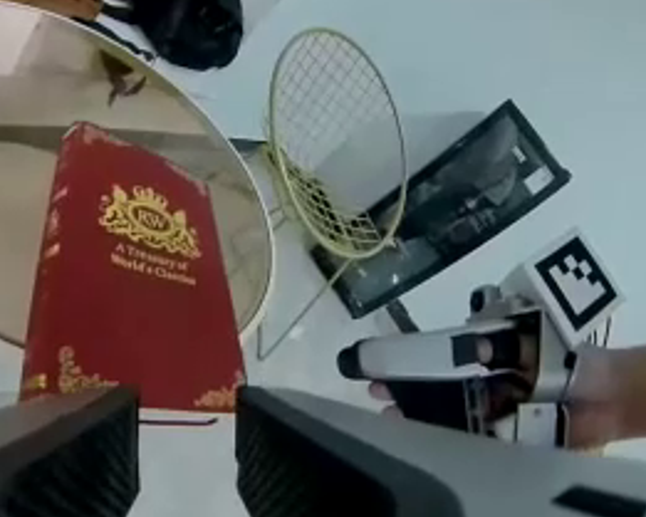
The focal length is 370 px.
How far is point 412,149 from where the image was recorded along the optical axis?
1934mm

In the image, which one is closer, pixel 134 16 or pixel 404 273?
pixel 134 16

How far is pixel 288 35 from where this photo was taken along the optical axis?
112.7cm

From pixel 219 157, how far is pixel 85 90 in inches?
12.09

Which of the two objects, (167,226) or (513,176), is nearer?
(167,226)

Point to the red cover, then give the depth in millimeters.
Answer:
(129,270), 259 millimeters

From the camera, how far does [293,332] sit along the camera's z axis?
4.373 feet

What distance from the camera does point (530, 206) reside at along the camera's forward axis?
149.1cm

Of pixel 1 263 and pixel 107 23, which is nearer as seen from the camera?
pixel 1 263

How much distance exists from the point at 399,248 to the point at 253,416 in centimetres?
160.4

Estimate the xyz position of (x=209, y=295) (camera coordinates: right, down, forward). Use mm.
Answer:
(-98, 34, 319)

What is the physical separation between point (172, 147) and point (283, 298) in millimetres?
818

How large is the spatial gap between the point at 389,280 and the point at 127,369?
1.557 meters

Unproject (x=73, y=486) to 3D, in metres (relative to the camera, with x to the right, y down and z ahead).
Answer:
(-0.055, 0.058, 0.070)

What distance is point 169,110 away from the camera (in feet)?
2.100

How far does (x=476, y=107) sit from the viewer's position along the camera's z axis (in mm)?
1802

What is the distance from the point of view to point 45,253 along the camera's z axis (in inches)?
8.30

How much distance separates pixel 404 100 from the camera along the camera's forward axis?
73.32 inches
